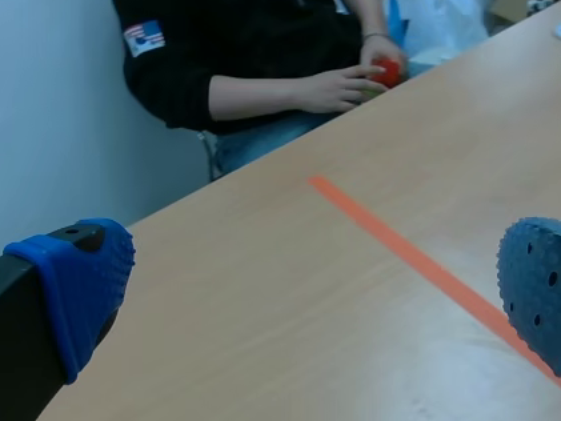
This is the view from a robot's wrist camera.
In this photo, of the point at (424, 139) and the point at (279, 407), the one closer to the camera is the point at (279, 407).
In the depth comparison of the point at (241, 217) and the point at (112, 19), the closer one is the point at (241, 217).
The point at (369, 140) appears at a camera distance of 678 mm.
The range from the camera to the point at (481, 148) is 608 mm.
